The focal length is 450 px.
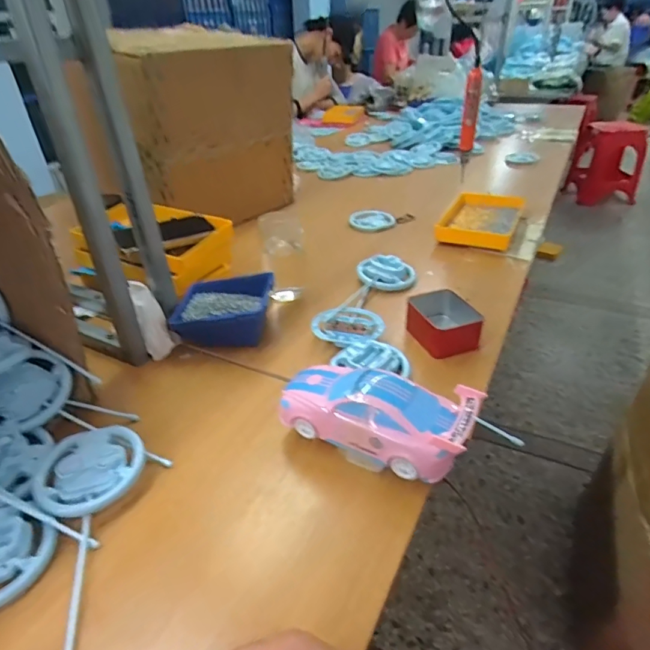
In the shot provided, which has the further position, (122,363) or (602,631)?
(602,631)

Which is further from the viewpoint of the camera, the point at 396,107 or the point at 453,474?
the point at 396,107

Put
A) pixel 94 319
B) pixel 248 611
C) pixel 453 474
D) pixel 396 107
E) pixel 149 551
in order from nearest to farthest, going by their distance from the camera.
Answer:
pixel 248 611, pixel 149 551, pixel 94 319, pixel 453 474, pixel 396 107

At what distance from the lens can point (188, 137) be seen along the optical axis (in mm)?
885

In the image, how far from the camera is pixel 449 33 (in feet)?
5.922

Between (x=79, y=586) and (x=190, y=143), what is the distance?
772 millimetres

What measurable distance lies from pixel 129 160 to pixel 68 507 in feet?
1.272

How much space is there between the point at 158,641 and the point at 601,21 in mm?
2521

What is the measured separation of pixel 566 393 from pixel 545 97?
109.3 centimetres

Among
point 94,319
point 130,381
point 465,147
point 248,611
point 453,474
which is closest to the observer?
point 248,611

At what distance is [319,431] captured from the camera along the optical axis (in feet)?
1.549

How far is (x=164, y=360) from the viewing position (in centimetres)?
65.4

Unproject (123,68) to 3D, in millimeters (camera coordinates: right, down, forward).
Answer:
(-335, -427, 757)

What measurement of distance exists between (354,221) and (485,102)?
956 millimetres

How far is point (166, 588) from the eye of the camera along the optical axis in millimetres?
396

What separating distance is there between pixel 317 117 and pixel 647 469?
1.665 meters

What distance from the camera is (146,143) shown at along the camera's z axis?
0.826 meters

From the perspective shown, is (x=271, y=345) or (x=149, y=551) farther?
(x=271, y=345)

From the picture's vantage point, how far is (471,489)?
4.161 feet

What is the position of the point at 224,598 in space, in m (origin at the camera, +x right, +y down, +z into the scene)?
(-0.086, 0.234, 0.390)

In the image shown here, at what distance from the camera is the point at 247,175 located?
3.394ft

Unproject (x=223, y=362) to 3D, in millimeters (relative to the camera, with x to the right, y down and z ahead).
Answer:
(-144, 53, 645)

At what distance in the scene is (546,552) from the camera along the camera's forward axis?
111.6 centimetres
